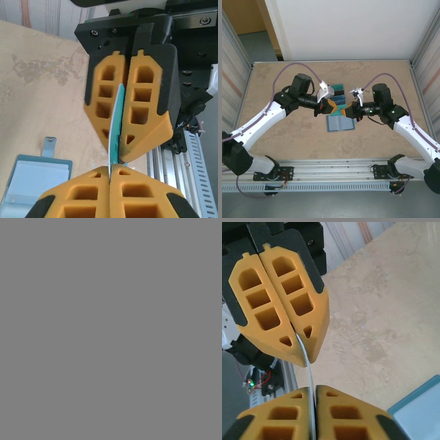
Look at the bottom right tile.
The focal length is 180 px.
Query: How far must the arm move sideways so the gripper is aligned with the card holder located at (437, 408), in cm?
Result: 18.1cm right
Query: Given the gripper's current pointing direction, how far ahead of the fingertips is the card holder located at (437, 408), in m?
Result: approximately 0.116m
